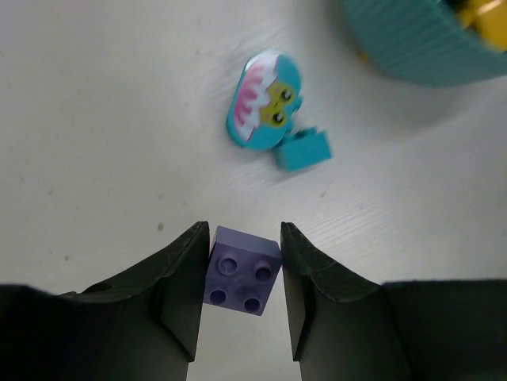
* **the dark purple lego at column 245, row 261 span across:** 28 mm
